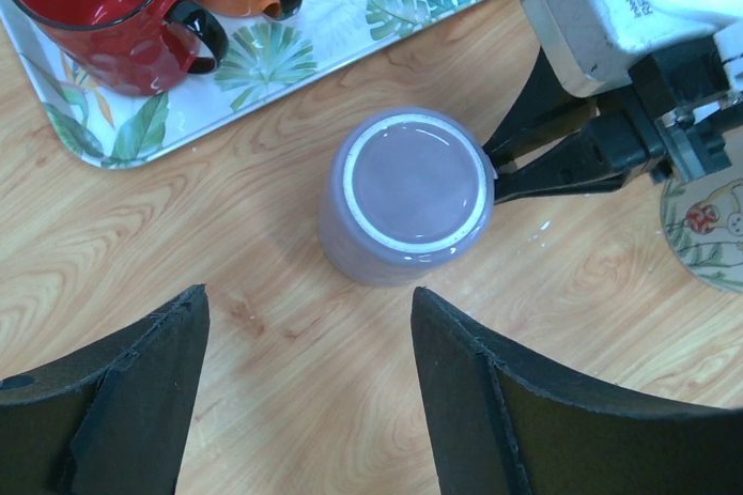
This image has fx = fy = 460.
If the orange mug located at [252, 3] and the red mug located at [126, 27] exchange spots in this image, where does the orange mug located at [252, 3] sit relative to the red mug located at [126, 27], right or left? left
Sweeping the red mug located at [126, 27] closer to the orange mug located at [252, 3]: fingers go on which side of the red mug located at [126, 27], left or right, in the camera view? left
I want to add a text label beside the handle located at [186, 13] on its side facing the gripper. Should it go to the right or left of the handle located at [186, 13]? right
